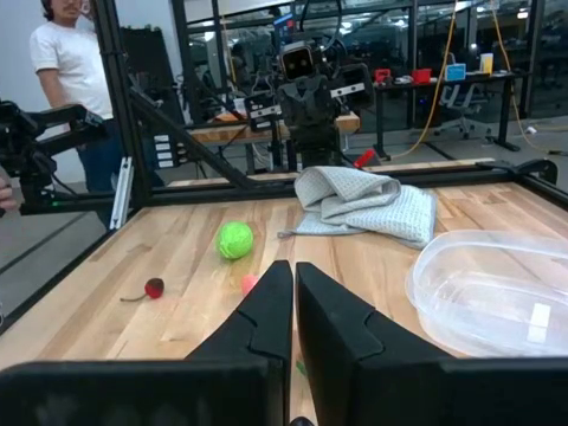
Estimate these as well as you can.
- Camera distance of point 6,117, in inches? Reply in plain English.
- Point 6,117 sits 27.2 inches from the camera.
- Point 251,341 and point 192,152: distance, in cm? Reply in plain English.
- The straight-line distance between point 251,341 and point 192,152 is 74.4 centimetres.
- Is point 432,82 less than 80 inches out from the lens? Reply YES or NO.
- NO
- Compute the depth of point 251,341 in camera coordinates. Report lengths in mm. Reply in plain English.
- The distance from the camera to point 251,341 is 63 millimetres.
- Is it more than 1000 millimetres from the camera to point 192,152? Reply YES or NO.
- NO
